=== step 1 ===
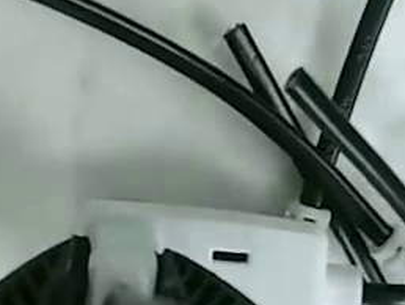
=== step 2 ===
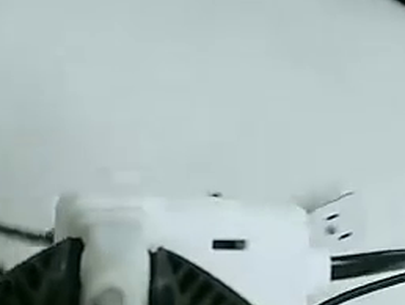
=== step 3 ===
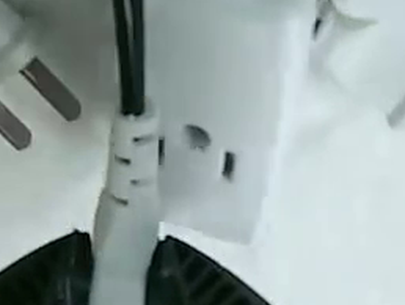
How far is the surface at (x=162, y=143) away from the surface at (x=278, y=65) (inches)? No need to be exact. The distance is about 1 in.
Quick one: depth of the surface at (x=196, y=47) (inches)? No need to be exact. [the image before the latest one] Close to 18 in.
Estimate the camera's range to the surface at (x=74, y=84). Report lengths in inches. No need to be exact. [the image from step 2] That's 16 in.
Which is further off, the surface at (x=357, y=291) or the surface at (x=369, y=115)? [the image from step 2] It's the surface at (x=369, y=115).
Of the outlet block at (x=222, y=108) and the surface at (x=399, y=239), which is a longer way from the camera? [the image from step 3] Farther: the surface at (x=399, y=239)
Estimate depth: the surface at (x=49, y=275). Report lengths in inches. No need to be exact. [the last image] 5 in or so.
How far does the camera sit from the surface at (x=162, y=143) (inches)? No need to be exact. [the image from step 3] Its depth is about 5 in.
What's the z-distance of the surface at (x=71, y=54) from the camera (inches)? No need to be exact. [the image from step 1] Its depth is about 6 in.
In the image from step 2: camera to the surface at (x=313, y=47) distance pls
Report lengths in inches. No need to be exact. It's 18 in away.
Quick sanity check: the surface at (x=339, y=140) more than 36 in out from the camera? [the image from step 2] No.
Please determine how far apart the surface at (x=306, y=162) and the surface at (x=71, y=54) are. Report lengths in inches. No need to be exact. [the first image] Best guess: 2 in.
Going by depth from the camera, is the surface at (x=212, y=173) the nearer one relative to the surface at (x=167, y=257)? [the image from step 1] No.
